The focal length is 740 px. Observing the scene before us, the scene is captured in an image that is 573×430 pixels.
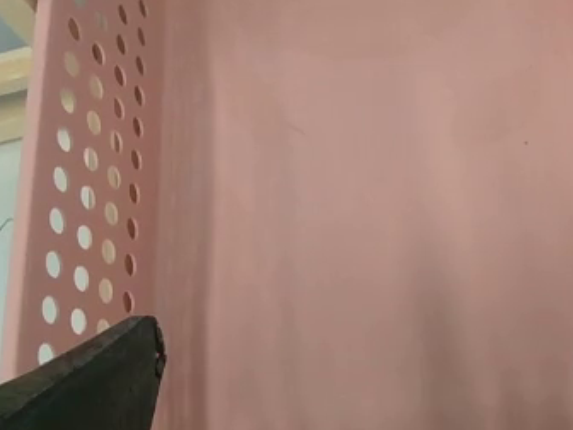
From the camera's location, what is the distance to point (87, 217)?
0.870ft

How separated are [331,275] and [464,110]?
0.290 feet

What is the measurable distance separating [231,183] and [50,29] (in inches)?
3.62

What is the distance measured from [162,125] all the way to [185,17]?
2.28 inches

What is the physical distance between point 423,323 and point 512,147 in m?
0.080

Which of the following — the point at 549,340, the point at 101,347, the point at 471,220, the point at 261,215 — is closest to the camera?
the point at 101,347

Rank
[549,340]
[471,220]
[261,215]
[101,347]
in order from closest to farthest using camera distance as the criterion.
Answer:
[101,347]
[549,340]
[471,220]
[261,215]

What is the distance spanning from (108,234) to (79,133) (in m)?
0.037

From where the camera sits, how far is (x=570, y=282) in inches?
10.37

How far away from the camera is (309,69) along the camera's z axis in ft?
1.074

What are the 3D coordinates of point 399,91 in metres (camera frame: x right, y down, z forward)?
(0.049, -0.052, 0.312)

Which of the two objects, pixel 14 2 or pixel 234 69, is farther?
pixel 234 69

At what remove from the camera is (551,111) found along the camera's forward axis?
290mm

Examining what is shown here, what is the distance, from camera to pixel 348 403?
0.882 feet

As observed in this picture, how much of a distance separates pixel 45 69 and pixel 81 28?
0.107ft

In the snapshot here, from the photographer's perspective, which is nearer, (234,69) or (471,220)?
(471,220)

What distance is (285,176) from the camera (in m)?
0.310

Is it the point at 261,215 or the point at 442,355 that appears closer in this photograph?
the point at 442,355

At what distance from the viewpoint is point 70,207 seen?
25.6 centimetres

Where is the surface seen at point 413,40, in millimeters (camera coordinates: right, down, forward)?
(56, -76, 320)

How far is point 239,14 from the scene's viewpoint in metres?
0.348

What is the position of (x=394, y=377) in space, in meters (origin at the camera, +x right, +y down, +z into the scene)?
(0.040, 0.060, 0.268)

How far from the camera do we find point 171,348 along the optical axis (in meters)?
0.293
